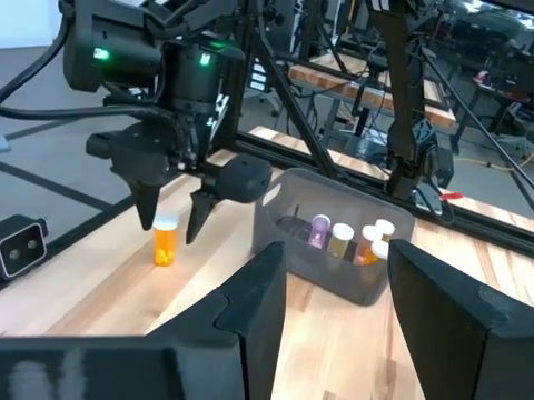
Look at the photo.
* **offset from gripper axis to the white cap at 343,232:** right by 0.029m / down by 0.143m
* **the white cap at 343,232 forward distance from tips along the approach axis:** 0.312m
